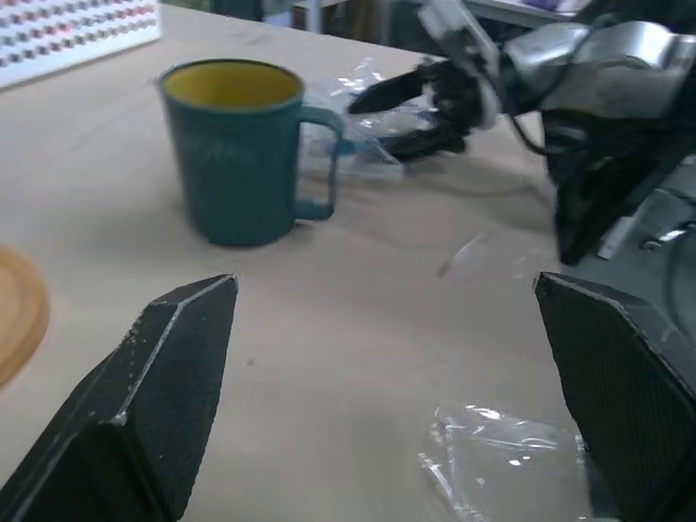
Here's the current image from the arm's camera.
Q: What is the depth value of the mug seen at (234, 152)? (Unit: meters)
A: 0.237 meters
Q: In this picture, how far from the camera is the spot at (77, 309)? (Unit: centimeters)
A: 22.7 centimeters
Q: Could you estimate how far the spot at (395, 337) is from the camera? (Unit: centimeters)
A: 23.0 centimeters
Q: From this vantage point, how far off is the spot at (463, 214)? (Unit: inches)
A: 12.7 inches
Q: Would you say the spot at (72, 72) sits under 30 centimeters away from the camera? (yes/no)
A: no
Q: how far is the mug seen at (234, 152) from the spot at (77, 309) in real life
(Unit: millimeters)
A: 119 millimeters
